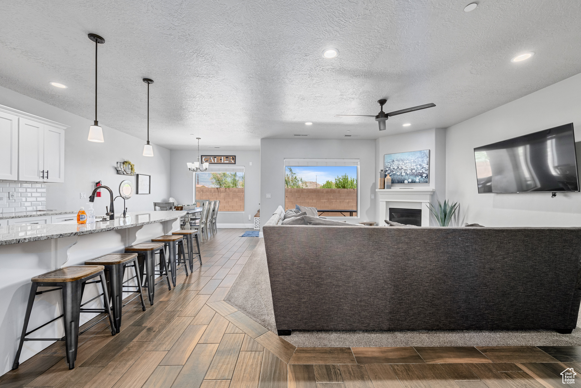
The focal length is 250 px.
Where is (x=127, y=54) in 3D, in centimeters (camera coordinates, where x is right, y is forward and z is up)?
(-154, 238, 132)

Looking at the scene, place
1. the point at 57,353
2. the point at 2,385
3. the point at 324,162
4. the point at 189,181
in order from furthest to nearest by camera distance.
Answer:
1. the point at 189,181
2. the point at 324,162
3. the point at 57,353
4. the point at 2,385

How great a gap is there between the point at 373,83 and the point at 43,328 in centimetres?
379

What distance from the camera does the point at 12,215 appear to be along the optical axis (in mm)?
2980

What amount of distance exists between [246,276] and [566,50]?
4066mm

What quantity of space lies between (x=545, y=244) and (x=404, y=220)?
394cm

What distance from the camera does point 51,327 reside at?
1.80 meters

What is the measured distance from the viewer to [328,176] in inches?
253

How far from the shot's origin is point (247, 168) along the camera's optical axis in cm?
798

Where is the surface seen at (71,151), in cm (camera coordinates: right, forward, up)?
(-373, 427, 72)

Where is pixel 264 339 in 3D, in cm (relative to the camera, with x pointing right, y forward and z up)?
(-20, 190, -110)

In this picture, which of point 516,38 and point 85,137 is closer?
point 516,38

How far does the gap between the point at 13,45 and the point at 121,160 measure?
3.66 meters

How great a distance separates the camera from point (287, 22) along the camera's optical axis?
1.94 m

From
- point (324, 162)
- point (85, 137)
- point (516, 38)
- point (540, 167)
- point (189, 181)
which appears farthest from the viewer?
point (189, 181)

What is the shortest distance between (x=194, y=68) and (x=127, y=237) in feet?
6.29

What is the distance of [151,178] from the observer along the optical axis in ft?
22.4

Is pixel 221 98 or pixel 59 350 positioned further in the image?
pixel 221 98

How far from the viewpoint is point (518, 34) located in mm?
2082

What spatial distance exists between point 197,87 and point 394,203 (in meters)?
4.68

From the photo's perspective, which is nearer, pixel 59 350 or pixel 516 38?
pixel 59 350

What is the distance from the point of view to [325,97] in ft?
11.5

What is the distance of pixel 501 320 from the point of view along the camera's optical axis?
1.92 metres
